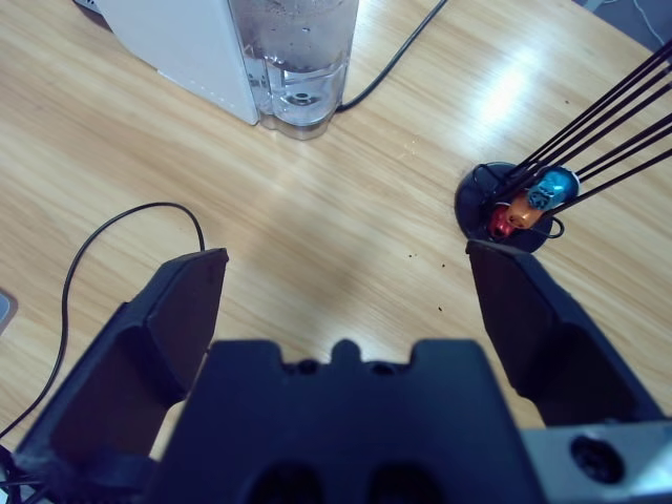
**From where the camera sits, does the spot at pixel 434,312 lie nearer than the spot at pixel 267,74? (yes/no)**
no

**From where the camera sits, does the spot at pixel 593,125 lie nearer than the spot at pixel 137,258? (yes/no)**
yes

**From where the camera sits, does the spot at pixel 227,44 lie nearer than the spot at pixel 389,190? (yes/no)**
yes

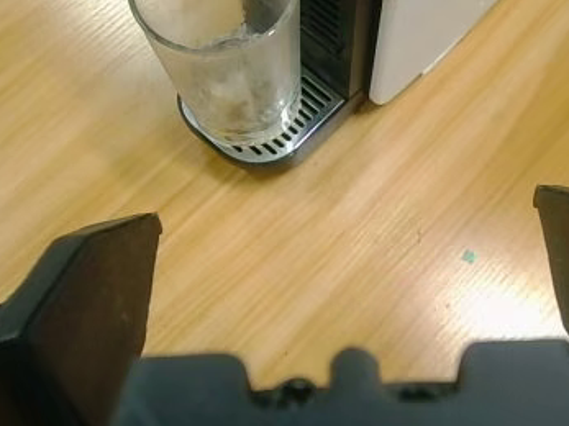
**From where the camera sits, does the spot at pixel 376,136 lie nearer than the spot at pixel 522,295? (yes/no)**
no

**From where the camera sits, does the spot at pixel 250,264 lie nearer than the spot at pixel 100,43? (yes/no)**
yes

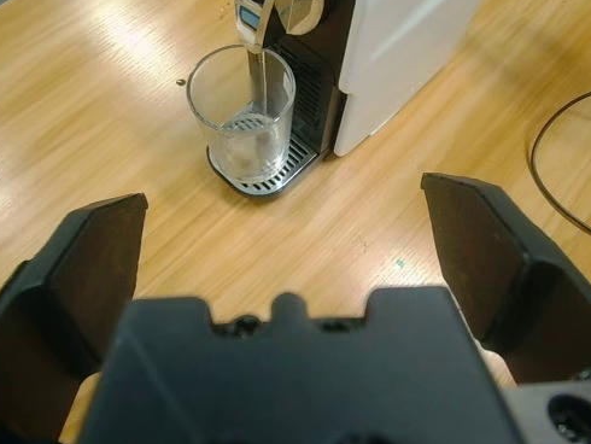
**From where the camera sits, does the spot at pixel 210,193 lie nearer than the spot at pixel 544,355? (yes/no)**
no

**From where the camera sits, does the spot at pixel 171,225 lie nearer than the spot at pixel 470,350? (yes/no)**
no

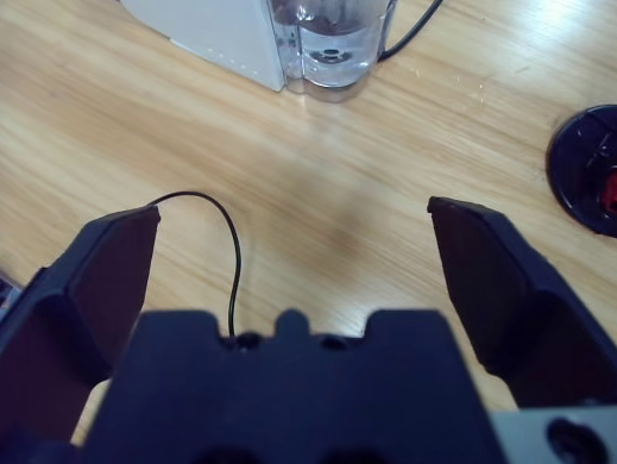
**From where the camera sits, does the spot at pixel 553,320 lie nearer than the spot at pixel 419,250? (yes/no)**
yes

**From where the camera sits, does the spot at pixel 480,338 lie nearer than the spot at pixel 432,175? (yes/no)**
yes

